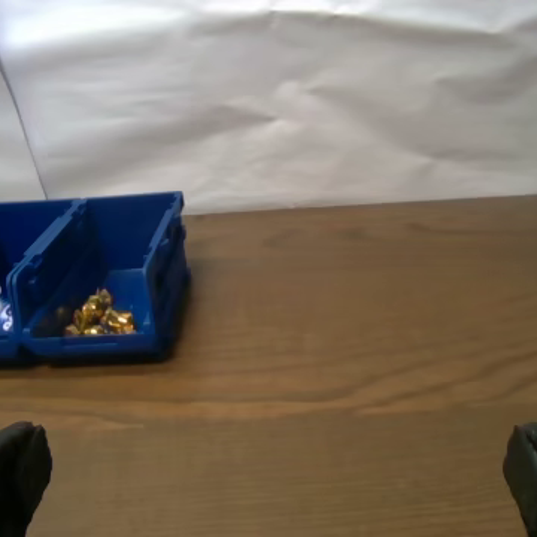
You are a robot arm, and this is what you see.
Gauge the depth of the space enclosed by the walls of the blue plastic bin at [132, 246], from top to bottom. approximately 79 millimetres
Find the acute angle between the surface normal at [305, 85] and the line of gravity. approximately 90 deg
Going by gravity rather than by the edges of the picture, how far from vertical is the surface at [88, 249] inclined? approximately 2 deg
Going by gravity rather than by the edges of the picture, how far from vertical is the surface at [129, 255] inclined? approximately 4 deg
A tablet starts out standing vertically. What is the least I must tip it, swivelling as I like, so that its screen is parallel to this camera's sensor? approximately 30 deg
